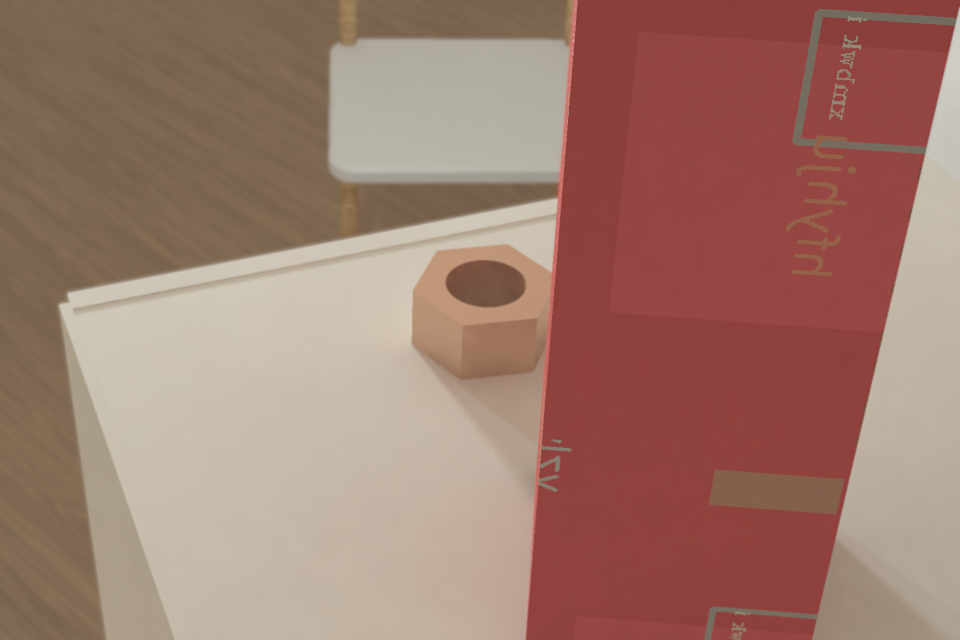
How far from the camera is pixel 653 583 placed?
1.275ft

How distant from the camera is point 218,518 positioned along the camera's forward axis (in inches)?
17.31

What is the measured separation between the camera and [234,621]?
0.41 metres

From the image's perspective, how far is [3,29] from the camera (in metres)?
3.75

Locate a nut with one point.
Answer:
[482,330]

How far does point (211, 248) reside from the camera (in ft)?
10.16

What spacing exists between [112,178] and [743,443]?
9.955ft

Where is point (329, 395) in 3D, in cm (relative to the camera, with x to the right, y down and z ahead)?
(-4.4, 2.2, 48.2)

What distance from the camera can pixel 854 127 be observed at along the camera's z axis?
1.026 ft

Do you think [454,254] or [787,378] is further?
[454,254]

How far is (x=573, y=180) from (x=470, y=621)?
0.14 meters

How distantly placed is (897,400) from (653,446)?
153mm

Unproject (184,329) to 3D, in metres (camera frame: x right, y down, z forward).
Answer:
(-0.090, 0.003, 0.504)

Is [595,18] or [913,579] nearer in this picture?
[595,18]

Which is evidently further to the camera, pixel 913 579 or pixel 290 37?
pixel 290 37

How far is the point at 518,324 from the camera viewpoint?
18.96 inches

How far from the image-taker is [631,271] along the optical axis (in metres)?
0.34
